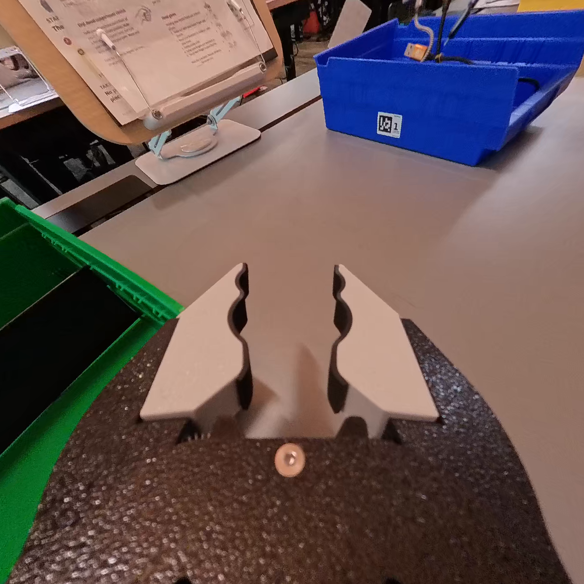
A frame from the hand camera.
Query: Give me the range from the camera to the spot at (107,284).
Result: 8.1 in.
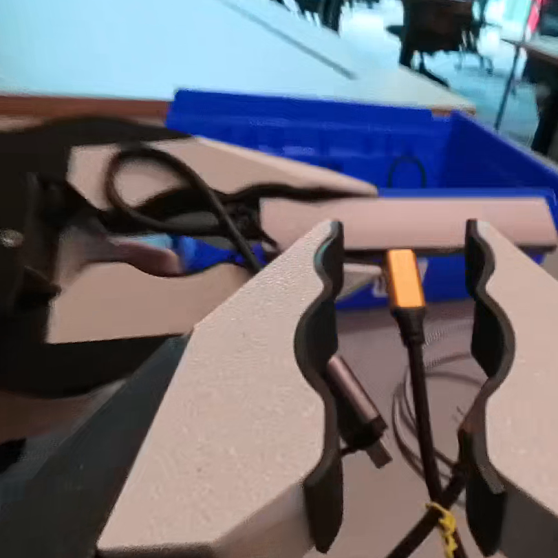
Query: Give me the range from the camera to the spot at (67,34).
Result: 37.6 in.
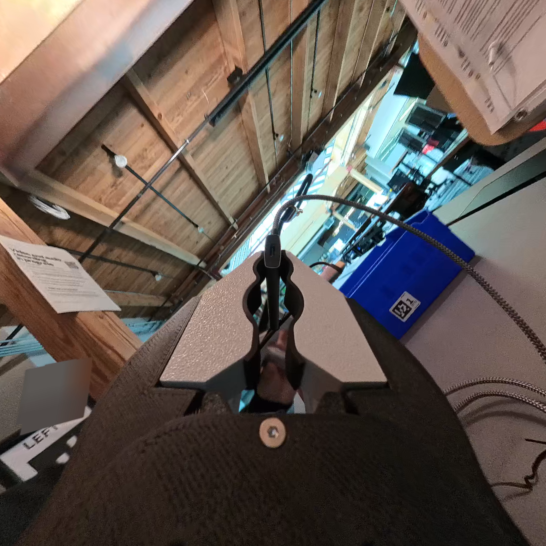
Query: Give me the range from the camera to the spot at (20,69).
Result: 50.4 in.
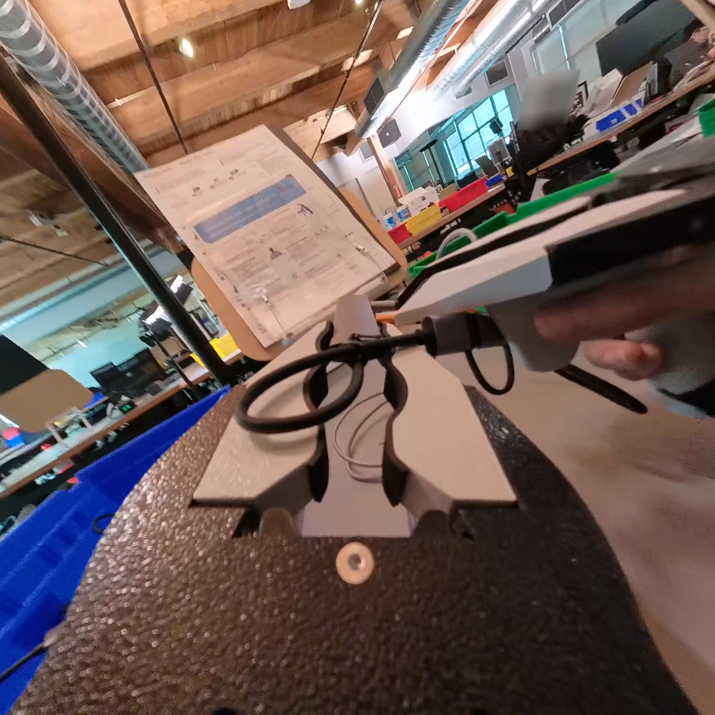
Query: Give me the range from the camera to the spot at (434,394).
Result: 3.6 in.
